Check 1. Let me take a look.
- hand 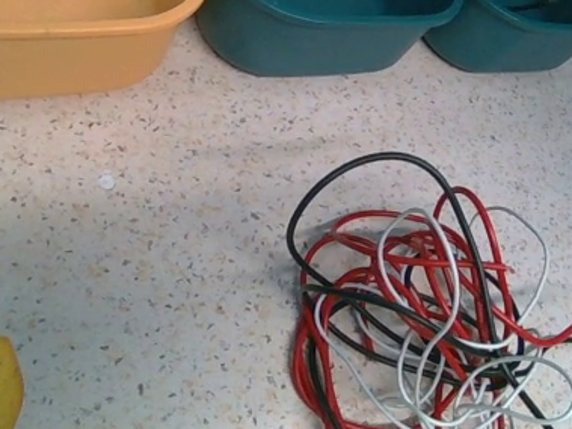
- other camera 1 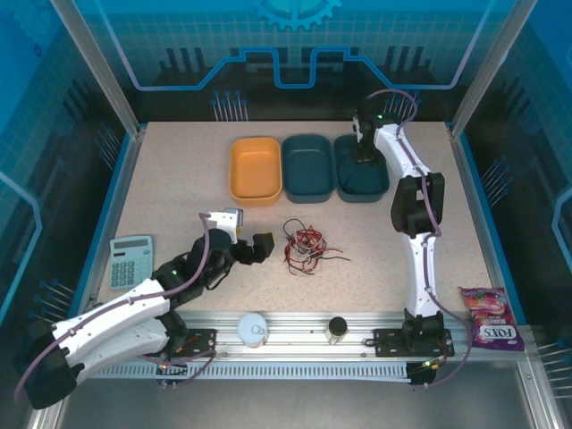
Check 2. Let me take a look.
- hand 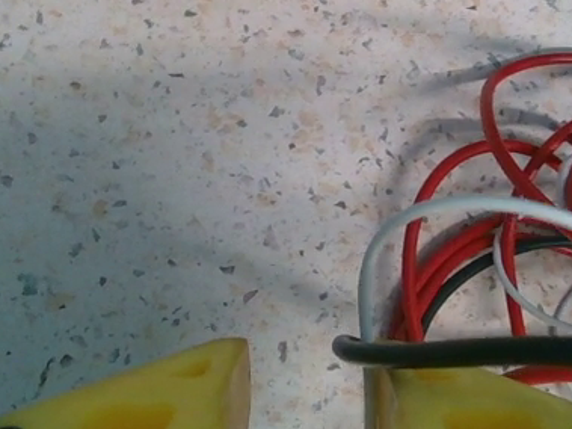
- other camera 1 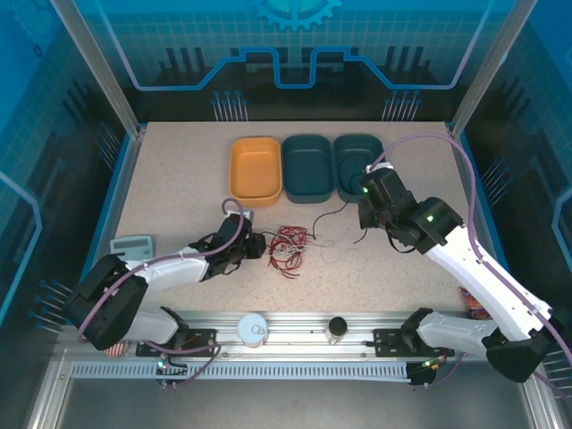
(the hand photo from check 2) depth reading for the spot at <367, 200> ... 5.6 in
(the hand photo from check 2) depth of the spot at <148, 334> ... 4.8 in
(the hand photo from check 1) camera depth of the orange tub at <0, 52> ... 9.0 in
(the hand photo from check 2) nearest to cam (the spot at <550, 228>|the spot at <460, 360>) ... the spot at <460, 360>
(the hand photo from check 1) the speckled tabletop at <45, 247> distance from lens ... 9.9 in
